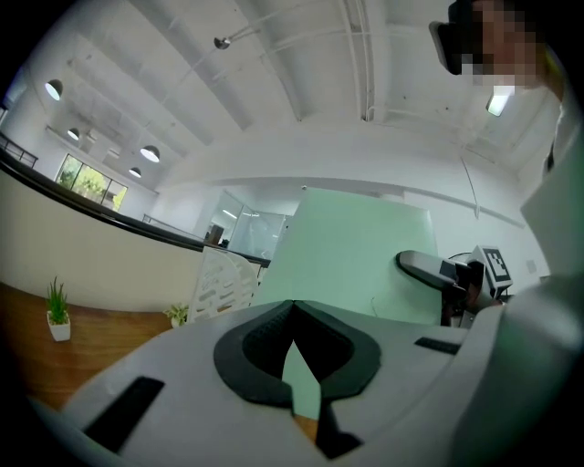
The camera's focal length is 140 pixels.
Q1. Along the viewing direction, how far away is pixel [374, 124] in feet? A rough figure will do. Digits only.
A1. 5

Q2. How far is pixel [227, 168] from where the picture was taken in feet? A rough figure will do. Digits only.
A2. 8

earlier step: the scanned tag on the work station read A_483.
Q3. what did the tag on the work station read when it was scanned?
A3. the tag read A_483.

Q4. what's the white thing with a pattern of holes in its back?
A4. it looks like a white plastic chair.

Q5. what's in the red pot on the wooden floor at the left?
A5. the pot is white, with a green plant

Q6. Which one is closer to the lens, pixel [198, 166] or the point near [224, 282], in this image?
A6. point near [224, 282]

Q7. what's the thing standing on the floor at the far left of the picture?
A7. a potted plant

